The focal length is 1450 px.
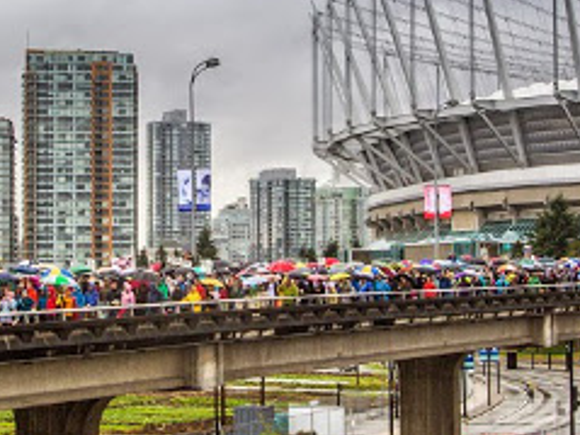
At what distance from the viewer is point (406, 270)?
5982cm

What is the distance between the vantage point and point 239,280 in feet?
167

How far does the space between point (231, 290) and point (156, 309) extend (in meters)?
5.65

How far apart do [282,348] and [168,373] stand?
632cm

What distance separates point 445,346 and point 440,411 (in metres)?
6.41

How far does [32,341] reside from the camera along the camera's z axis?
118ft

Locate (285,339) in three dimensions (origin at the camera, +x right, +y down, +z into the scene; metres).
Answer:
(-0.18, 3.91, 47.30)

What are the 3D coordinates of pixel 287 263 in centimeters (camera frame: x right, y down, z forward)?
(-12, 190, 6015)

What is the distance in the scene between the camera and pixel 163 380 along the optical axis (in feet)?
137

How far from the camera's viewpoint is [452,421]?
63875 millimetres

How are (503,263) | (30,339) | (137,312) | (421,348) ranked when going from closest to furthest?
(30,339) → (137,312) → (421,348) → (503,263)

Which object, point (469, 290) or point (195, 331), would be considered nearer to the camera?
point (195, 331)

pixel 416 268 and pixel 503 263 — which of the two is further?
pixel 503 263

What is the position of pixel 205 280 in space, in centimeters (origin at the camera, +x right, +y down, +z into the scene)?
(-287, 214, 4912)

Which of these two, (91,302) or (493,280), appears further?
(493,280)

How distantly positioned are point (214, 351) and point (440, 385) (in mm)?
22215

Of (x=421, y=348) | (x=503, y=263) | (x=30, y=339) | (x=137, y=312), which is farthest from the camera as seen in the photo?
(x=503, y=263)

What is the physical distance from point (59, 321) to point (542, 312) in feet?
112

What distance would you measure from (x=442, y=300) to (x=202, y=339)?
16.5m

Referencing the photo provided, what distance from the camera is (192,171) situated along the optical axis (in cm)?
5778

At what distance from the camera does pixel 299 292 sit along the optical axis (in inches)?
1983

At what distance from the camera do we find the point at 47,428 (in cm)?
4138

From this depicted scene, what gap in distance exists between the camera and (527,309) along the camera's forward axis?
209ft
